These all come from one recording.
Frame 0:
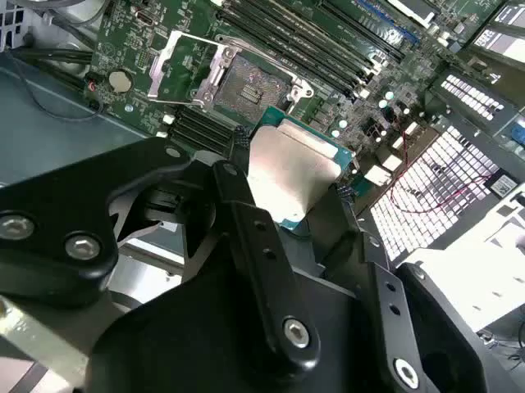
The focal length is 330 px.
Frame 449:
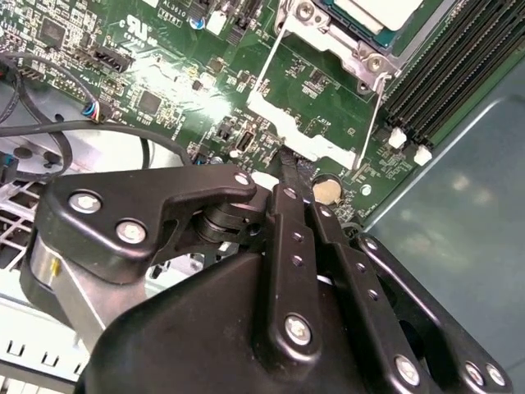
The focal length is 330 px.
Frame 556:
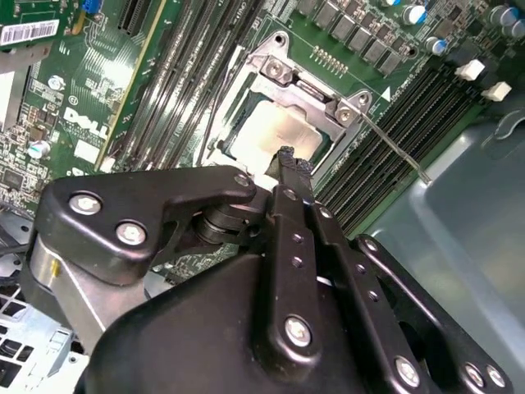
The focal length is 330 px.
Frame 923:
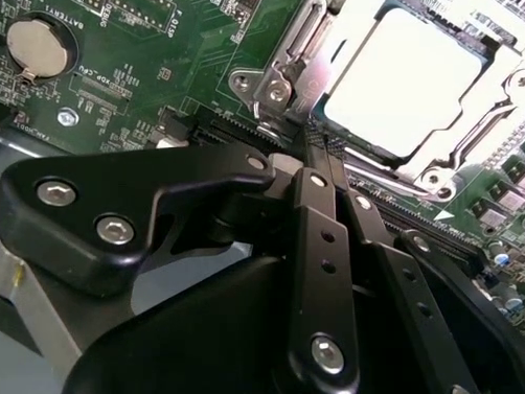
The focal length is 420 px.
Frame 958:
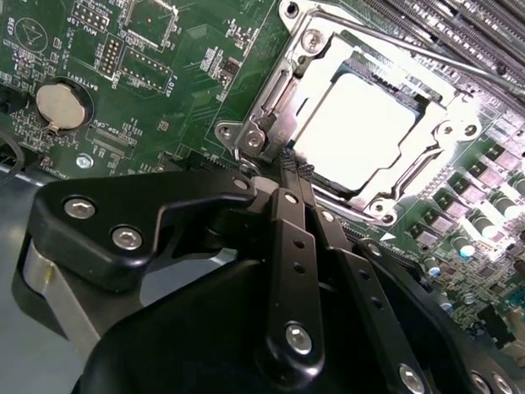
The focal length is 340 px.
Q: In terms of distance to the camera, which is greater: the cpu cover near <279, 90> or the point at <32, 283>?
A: The cpu cover near <279, 90>
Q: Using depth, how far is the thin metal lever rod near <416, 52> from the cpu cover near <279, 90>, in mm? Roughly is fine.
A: Around 55 millimetres
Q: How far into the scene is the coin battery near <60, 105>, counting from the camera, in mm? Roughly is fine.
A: Around 139 millimetres
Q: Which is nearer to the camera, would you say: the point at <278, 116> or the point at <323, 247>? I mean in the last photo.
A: The point at <323, 247>
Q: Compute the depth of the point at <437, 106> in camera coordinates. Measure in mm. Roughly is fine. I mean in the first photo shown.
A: Around 304 millimetres
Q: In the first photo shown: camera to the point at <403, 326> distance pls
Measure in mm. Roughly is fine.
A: Around 79 millimetres
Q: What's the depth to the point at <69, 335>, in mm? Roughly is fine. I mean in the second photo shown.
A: Around 176 millimetres
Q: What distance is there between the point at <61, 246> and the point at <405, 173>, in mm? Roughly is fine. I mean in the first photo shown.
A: Around 313 millimetres
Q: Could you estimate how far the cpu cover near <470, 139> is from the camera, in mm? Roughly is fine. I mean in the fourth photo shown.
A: Around 148 millimetres
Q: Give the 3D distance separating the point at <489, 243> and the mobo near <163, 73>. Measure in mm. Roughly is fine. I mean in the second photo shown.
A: Around 215 millimetres
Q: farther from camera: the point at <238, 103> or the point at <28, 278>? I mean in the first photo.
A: The point at <238, 103>
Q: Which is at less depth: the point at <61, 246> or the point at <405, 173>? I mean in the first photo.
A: The point at <61, 246>
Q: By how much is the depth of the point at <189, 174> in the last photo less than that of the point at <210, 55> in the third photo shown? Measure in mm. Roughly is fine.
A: 64 millimetres
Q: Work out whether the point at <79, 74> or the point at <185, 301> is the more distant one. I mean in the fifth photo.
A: The point at <79, 74>
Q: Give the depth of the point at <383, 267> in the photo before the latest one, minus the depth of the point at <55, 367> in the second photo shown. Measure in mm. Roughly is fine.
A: -98 millimetres
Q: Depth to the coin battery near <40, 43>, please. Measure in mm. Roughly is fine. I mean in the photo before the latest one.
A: Around 140 millimetres
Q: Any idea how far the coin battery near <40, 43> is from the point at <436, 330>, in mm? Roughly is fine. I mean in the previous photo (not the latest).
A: Around 146 millimetres
